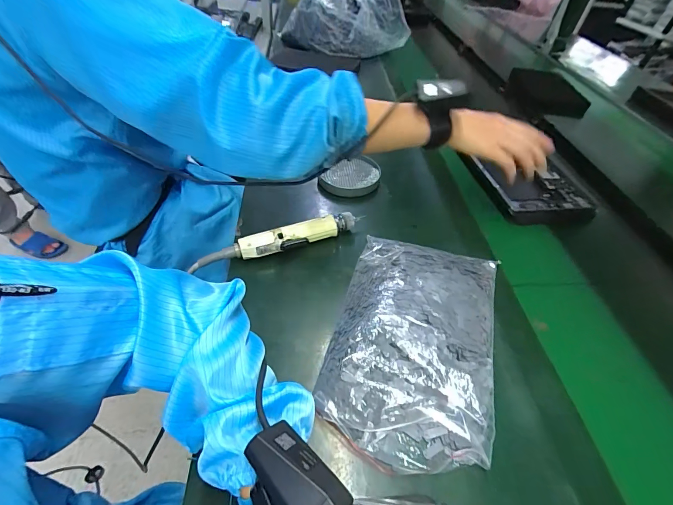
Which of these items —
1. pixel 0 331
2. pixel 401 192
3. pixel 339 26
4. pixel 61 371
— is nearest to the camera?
pixel 0 331

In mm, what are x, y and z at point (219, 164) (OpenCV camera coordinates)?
(-151, -114, 425)

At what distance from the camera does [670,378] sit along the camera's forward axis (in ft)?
1.754

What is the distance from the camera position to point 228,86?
1.216ft

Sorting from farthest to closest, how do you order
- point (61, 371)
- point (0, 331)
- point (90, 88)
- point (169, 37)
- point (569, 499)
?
point (90, 88) → point (169, 37) → point (569, 499) → point (61, 371) → point (0, 331)

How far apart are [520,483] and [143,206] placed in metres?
0.732

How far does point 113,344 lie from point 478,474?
1.088 feet

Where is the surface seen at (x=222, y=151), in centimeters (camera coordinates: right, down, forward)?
(-13.7, -12.2, 39.7)

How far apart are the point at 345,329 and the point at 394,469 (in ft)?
0.468

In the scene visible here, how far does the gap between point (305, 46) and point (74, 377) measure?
3.667ft

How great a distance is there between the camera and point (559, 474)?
12.24 inches

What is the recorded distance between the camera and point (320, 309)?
425 millimetres

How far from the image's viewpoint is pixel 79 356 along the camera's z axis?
0.712ft

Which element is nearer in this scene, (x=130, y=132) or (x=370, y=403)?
(x=370, y=403)

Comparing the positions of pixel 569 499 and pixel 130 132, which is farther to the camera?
pixel 130 132

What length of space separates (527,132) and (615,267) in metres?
0.333

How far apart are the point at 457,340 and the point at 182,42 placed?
1.449 feet

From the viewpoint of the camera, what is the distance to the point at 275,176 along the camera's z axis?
1.361 feet

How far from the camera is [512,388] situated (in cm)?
36.4

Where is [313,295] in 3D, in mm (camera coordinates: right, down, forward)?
(-31, 57, 446)

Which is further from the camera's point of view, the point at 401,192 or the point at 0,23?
the point at 401,192

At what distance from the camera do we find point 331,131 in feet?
1.247

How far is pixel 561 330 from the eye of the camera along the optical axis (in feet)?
1.695
